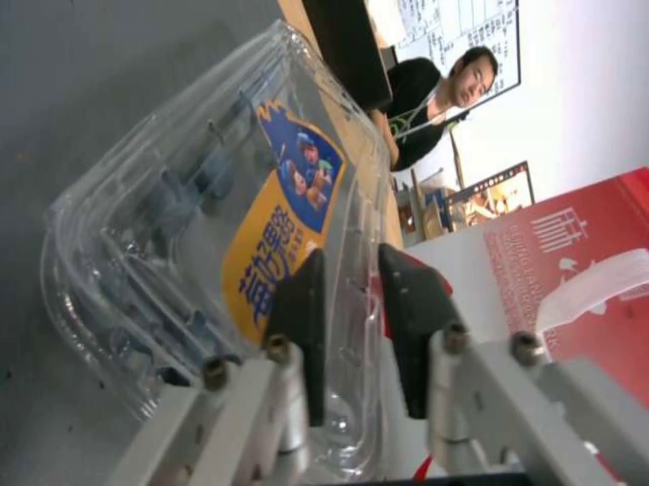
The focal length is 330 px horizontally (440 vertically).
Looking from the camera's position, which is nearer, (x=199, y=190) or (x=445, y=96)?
(x=199, y=190)

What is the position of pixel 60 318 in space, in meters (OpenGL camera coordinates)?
(-0.077, -0.016, -0.094)

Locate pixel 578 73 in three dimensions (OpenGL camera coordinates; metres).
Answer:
(1.962, 0.997, -2.506)

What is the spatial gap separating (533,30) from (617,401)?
2972mm

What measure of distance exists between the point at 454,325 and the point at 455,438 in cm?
2.3

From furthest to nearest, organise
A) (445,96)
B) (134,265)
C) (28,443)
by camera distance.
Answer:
(445,96), (134,265), (28,443)

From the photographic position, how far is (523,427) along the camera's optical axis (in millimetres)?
64

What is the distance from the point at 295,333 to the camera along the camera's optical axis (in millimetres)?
97

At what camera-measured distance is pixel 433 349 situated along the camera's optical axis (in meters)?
0.089

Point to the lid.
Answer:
(283, 203)

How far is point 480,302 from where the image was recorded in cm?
31.0

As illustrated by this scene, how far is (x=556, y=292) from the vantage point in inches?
10.17

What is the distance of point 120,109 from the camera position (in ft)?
0.430

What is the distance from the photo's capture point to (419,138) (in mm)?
1913

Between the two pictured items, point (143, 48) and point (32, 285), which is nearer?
point (32, 285)

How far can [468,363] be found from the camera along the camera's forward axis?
3.21 inches

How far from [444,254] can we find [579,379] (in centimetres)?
29.0

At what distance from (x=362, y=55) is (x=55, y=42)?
1.377ft
